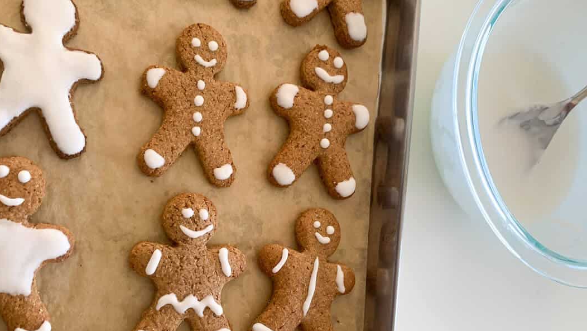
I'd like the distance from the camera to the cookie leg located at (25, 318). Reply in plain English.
Somewhere near 51.8 cm.
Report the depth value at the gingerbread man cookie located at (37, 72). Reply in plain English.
53.5 cm from the camera.
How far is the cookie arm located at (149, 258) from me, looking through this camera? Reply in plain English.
The camera is 54.2 cm from the cookie arm located at (149, 258).
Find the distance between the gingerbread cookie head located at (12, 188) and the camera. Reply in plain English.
Roughly 52.0 cm from the viewpoint.
